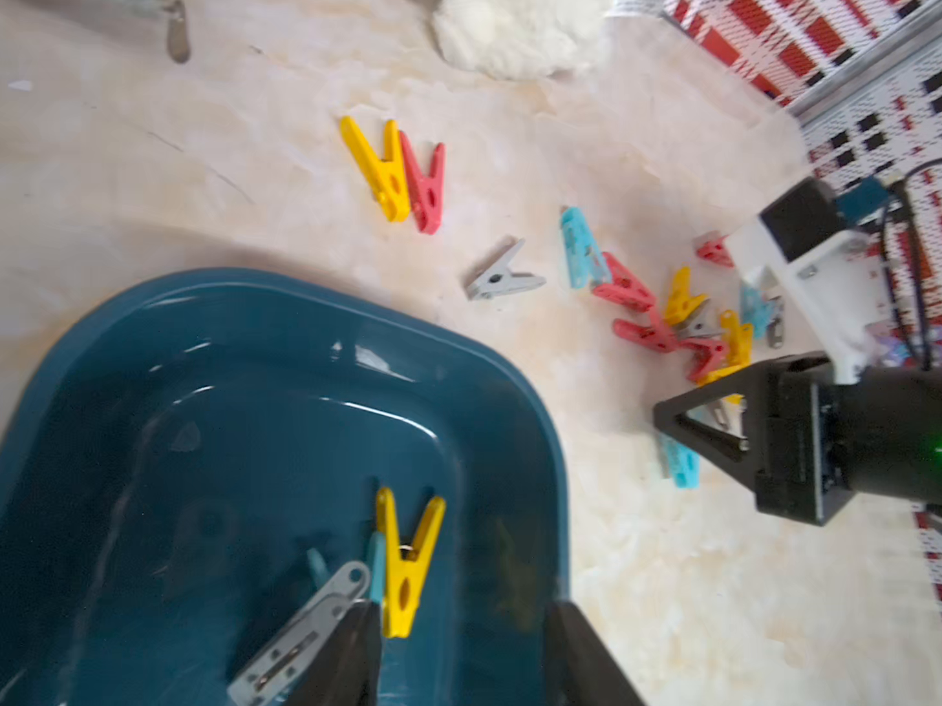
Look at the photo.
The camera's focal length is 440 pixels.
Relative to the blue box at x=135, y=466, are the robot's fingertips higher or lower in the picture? lower
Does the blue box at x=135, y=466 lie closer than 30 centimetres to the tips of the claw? yes
